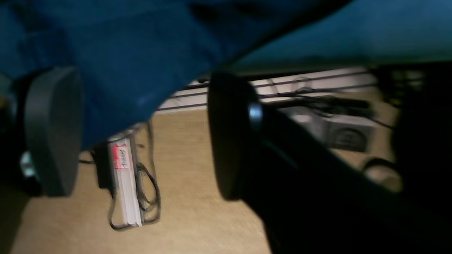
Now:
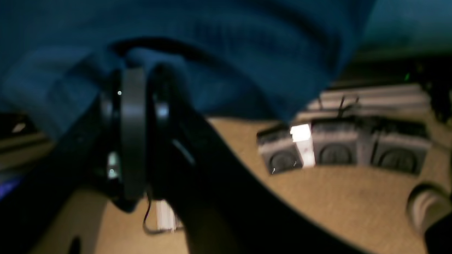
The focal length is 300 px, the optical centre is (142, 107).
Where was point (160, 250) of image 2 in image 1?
[128, 244]
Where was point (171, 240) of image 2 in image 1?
[139, 232]
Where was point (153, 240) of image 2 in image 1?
[119, 234]
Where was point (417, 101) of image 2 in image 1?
[364, 82]
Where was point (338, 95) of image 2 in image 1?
[291, 80]
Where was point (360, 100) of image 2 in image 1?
[312, 84]
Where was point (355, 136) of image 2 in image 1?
[308, 119]
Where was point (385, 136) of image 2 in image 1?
[334, 117]
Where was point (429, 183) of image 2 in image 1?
[376, 159]
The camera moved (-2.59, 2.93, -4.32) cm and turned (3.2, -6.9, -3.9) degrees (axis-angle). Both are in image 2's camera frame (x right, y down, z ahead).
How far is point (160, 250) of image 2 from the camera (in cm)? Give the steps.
In image 1: (128, 244)
Lens distortion: small
With the camera's turn undone = (128, 244) rotated by (-3.2, 6.9, 3.9) degrees = (154, 265)
Parallax in y = 265 - 250 = 15 px
Pixels from centre = 265 - 107 = 158 px
Depth = (focal length * move down - pixels from centre * move ahead) / parallax = (300 * 2.93 - 158 * (-4.32)) / 15 = (879 - (-682.56)) / 15 = 1561.56 / 15 = 104.1 cm
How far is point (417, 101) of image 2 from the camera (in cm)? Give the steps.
In image 1: (364, 82)
Lens distortion: small
With the camera's turn undone = (364, 82) rotated by (-3.2, 6.9, 3.9) degrees = (426, 115)
Parallax in y = 115 - 101 = 14 px
Pixels from centre = 115 - 107 = 8 px
Depth = (focal length * move down - pixels from centre * move ahead) / parallax = (300 * 2.93 - 8 * (-4.32)) / 14 = (879 - (-34.56)) / 14 = 913.56 / 14 = 65.3 cm
